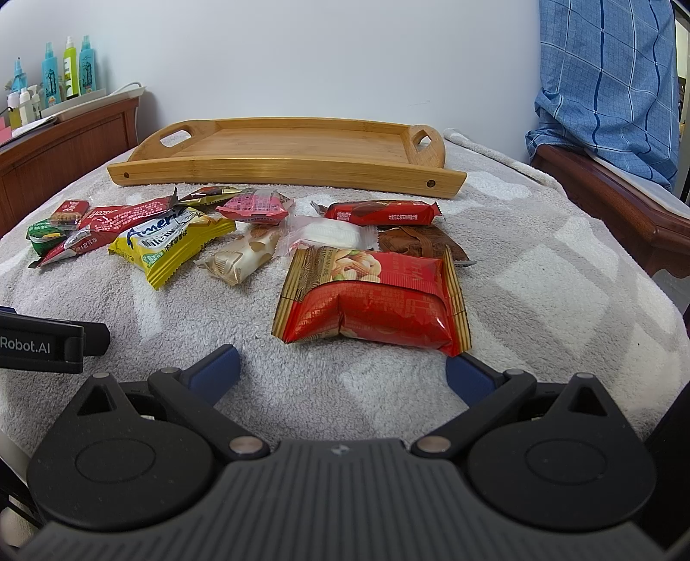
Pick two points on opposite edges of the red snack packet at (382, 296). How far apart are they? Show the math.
Real size ≈ 8.8 cm
Opposite edges: (282, 288), (464, 303)
Size in pixels = √((464 − 282)² + (303 − 288)²) = 183 px
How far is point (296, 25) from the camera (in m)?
0.538
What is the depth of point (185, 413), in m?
0.065
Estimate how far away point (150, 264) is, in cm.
16.6
